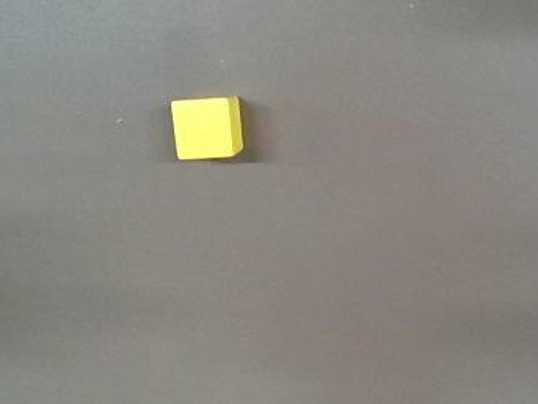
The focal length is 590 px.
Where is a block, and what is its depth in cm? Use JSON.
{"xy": [207, 126], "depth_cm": 50.2}
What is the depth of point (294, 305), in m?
0.59
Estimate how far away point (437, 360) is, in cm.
60.3
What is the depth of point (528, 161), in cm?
54.2
